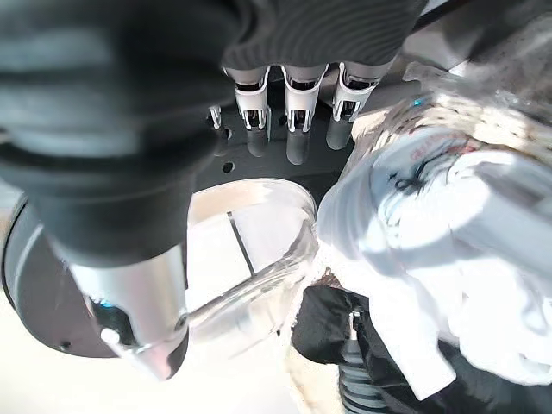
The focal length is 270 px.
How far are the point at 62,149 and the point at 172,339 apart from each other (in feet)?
0.21

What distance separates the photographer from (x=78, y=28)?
39mm

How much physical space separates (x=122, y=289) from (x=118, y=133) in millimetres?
43

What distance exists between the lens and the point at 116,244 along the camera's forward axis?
65 mm

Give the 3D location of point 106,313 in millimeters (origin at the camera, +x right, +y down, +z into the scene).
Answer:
(-43, 26, 76)

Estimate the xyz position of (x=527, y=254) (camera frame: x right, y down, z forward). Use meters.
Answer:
(0.112, 0.014, 0.115)

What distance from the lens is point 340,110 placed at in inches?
5.98

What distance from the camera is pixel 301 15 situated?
63 millimetres

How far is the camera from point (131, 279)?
7.2cm

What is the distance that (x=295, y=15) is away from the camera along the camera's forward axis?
0.06m

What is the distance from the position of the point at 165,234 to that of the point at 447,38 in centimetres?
25.2

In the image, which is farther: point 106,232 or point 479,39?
point 479,39

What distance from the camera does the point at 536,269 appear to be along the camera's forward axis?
0.375ft

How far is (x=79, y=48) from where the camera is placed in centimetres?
4.1

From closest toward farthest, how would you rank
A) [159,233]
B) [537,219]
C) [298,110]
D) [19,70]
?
[19,70]
[159,233]
[537,219]
[298,110]

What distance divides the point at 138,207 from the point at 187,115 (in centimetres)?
2.3

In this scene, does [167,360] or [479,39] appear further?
[479,39]

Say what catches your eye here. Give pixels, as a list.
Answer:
- clear glass door (250, 260)
